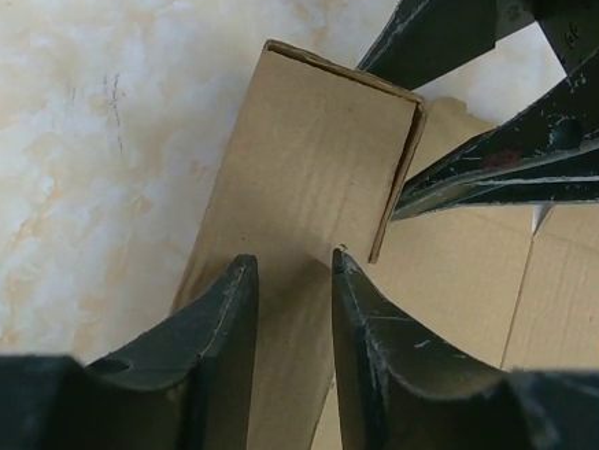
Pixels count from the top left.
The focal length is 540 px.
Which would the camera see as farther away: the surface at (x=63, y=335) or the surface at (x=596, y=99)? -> The surface at (x=63, y=335).
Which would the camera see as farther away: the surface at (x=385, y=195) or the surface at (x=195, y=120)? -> The surface at (x=195, y=120).
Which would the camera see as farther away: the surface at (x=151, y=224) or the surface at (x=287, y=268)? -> The surface at (x=151, y=224).
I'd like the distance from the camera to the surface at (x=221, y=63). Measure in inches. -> 9.6in.
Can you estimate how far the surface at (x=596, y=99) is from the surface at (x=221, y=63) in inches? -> 6.7in.
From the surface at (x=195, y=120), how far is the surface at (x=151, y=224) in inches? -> 2.0in.
